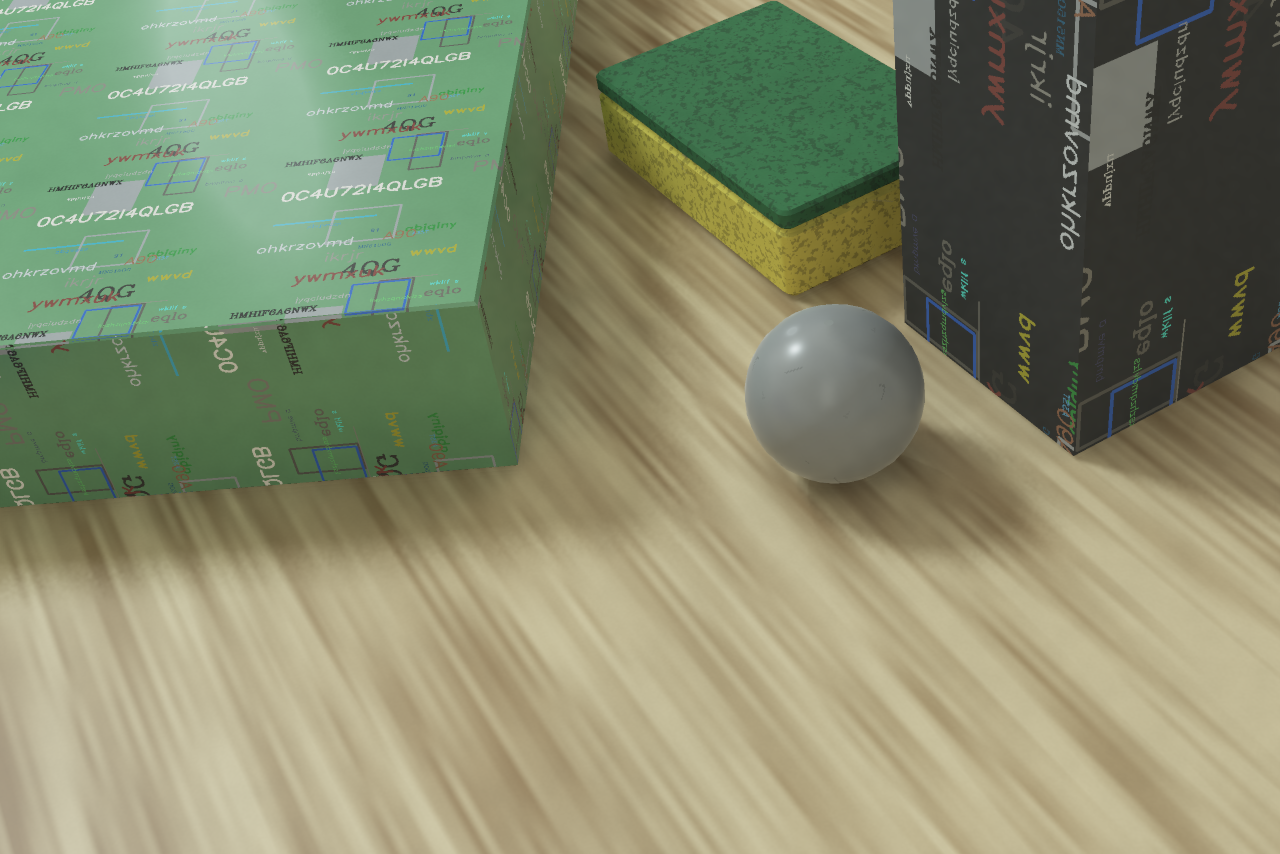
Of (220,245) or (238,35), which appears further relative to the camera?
(238,35)

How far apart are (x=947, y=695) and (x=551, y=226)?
21.6cm

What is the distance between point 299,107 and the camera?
464 mm

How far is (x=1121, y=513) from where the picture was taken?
1.222 ft

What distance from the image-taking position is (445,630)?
37.4 cm

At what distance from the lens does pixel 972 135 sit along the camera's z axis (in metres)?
0.368

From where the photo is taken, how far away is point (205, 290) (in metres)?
0.399

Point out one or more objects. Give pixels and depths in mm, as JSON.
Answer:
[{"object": "sponge", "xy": [766, 141], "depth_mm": 460}]

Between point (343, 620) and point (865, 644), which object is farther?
point (343, 620)

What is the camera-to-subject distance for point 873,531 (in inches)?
14.93

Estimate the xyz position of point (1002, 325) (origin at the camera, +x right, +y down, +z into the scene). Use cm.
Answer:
(8.8, -2.5, 39.1)

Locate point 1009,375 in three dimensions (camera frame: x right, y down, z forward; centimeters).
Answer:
(9.1, -1.3, 39.8)

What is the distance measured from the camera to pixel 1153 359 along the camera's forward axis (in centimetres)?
38.3

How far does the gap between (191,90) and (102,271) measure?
0.303 feet

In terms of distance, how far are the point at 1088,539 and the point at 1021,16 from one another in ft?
0.388

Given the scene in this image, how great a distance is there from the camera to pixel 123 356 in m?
0.393

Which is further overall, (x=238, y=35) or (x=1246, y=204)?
(x=238, y=35)

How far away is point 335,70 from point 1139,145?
0.245 metres
